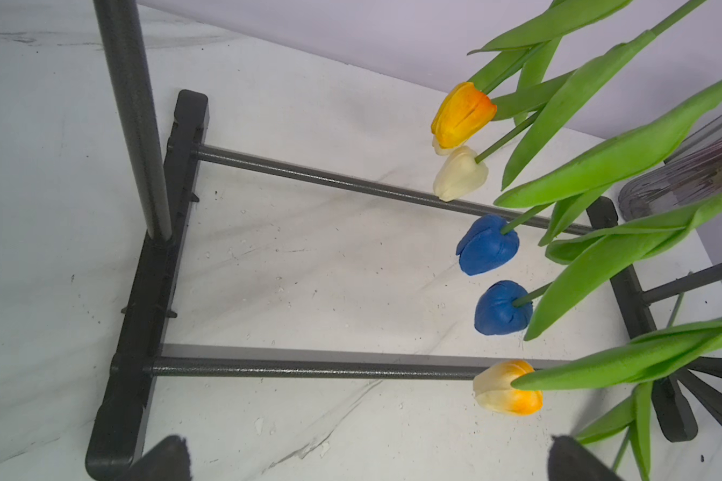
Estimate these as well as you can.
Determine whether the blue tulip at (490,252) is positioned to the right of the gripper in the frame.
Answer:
Yes
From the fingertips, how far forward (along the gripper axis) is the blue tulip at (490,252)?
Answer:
16.9 centimeters
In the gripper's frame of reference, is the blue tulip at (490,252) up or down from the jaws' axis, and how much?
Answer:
3.0 centimeters down
